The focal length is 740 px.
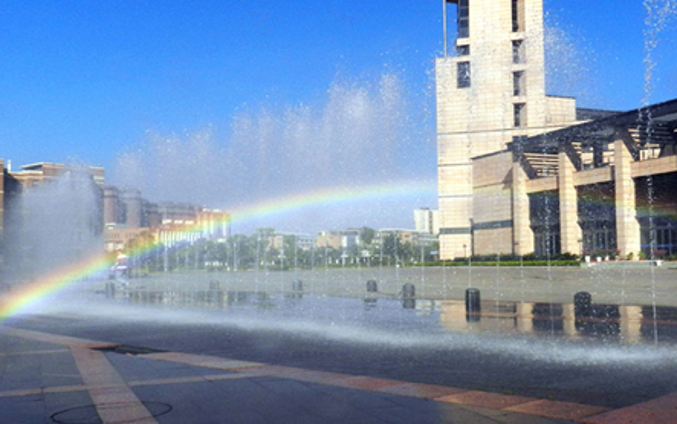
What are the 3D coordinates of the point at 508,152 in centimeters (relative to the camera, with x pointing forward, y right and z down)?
(6608, 1545, -542)

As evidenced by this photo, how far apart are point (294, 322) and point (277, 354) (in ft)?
20.8

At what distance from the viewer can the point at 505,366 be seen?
10.7 m

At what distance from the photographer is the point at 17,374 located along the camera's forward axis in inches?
466

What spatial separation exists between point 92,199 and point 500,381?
45.6m

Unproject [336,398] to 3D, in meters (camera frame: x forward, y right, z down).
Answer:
(8.74, -0.01, 2.20)

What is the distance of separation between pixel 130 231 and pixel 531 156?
40.9 metres

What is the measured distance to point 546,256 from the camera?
62112 millimetres

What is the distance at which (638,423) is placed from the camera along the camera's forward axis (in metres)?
6.90

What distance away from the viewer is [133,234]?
79922mm

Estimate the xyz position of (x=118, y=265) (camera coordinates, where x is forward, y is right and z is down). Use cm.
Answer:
(5533, -1557, 387)

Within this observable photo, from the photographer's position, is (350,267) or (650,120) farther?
(350,267)

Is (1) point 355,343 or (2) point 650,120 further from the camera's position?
(2) point 650,120

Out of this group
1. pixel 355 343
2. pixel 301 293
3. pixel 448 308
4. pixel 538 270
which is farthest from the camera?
pixel 538 270

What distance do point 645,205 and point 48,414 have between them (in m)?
50.1

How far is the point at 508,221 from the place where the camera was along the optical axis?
67.7 metres

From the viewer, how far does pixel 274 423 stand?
7.57 m

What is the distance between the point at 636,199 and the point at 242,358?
4561cm

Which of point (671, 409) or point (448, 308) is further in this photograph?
point (448, 308)

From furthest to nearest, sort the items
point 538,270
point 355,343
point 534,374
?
point 538,270, point 355,343, point 534,374

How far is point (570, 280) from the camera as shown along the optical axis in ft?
117

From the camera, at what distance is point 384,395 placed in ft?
28.9

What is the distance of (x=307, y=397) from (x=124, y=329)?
1118cm
